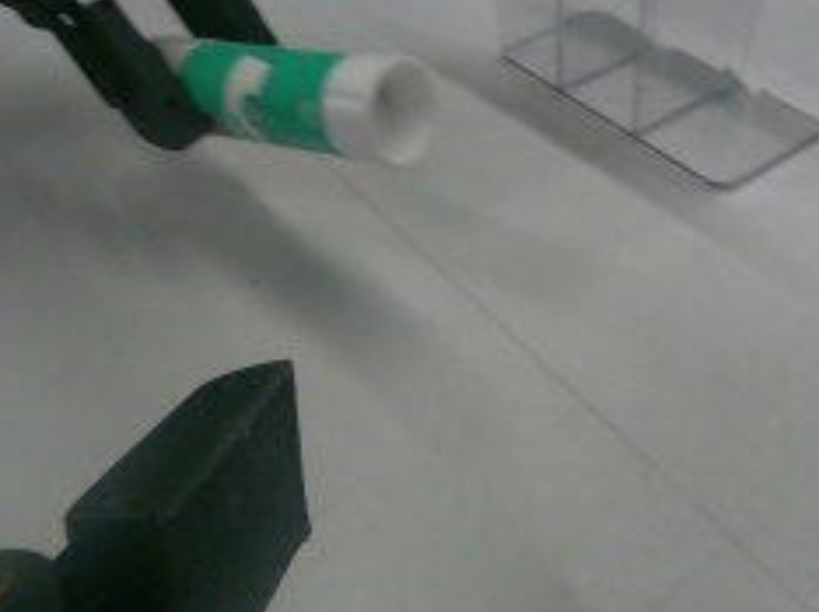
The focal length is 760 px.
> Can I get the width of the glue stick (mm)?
About 22 millimeters.
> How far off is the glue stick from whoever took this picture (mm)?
About 175 millimeters.
